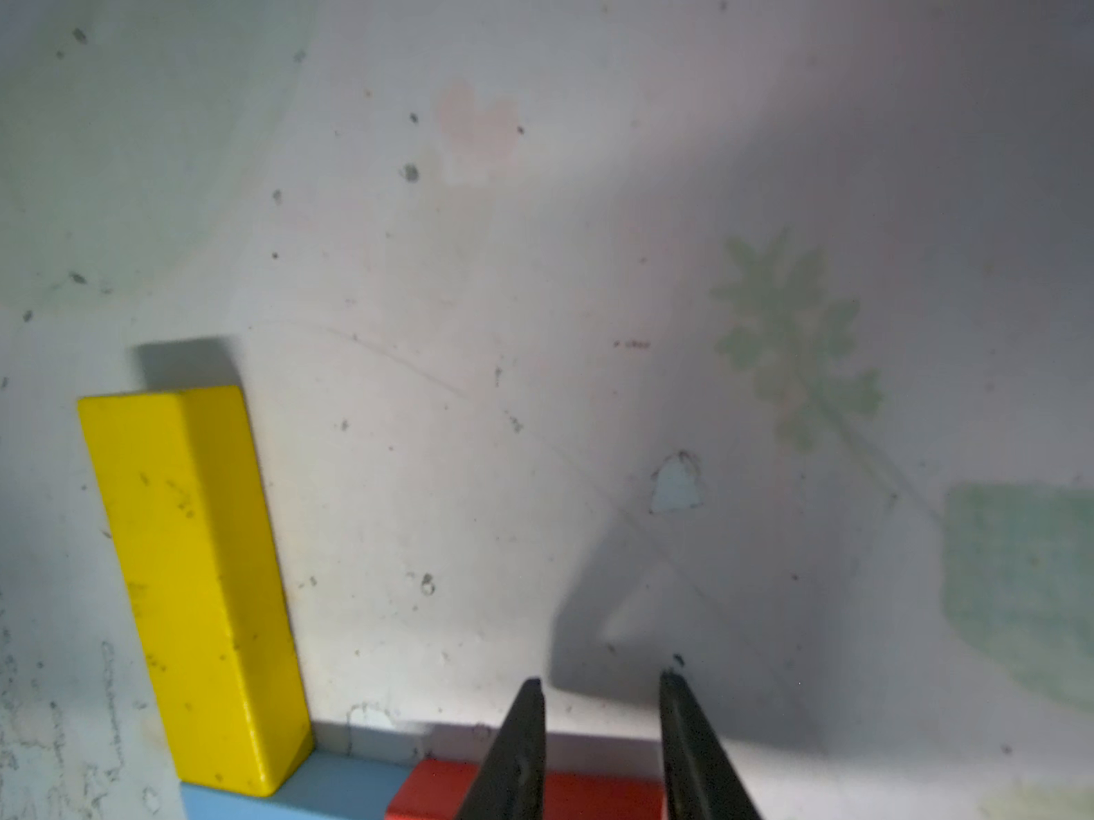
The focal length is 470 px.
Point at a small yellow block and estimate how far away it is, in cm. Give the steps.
Position in the image: (167, 442)
Edge pixels: (158, 393), (255, 795)
Size in the image = √((255 - 158)² + (795 - 393)²) = 414 px
Real size ≈ 8.8 cm
Depth = focal length × real size / size in the image = 470 × 8.8 / 414 = 10.0 cm
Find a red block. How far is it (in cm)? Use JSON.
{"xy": [587, 803], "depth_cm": 9.8}
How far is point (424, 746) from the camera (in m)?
0.11
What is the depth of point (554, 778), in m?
0.10
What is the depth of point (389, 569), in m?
0.10
